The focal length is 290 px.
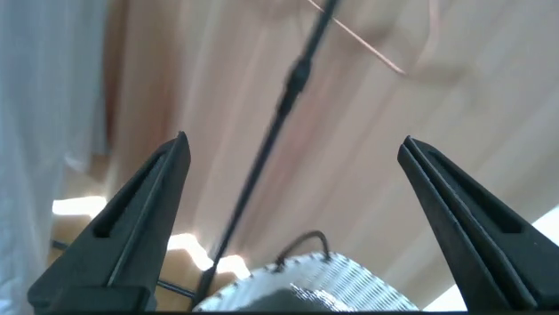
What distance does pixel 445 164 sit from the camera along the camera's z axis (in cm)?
15.9

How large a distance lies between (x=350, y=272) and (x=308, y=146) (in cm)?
32.9

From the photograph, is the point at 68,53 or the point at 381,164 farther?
the point at 381,164

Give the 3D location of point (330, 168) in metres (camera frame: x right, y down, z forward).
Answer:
(0.142, 0.032, 0.811)

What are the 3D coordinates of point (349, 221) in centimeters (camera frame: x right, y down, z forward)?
(22.4, 20.3, 91.9)

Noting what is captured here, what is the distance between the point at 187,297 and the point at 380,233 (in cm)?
63.4

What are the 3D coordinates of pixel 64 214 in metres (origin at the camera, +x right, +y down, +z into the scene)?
(-0.697, 0.186, 0.912)

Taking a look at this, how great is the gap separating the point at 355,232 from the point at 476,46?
0.61 m

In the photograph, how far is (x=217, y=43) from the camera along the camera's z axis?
63.4 centimetres

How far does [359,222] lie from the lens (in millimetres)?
920

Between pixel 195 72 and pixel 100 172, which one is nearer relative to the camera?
pixel 195 72

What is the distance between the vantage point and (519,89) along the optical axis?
0.64m

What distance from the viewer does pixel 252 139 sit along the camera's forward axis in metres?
0.77

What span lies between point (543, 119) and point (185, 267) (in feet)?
3.41

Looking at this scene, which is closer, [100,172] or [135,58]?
[135,58]

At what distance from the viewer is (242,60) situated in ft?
2.14

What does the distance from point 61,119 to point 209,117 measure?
31.2cm

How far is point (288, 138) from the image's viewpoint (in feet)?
2.51

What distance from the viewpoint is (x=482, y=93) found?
0.66 metres

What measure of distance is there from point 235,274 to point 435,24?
36.53 inches

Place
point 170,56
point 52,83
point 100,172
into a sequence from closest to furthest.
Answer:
point 52,83
point 170,56
point 100,172

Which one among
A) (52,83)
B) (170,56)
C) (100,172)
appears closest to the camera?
(52,83)

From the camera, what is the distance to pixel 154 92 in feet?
2.35
